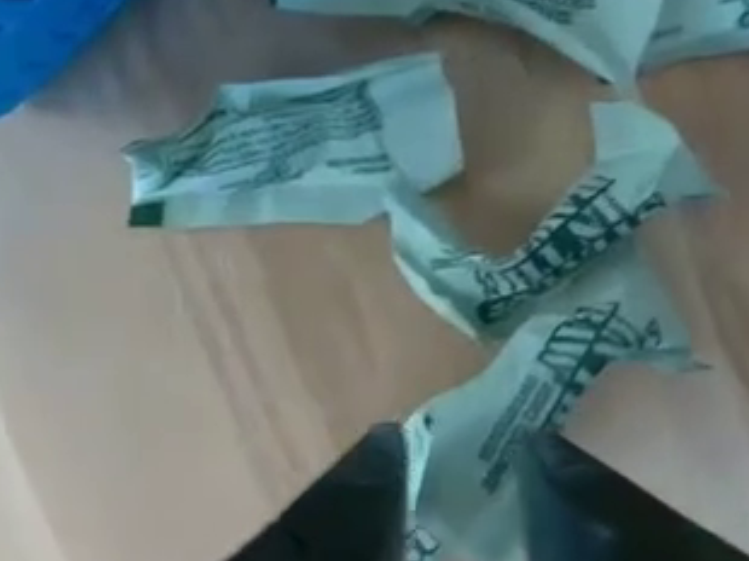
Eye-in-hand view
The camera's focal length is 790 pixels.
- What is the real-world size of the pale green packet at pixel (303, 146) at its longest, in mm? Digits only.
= 56
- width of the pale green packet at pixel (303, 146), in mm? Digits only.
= 24
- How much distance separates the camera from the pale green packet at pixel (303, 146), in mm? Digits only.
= 131
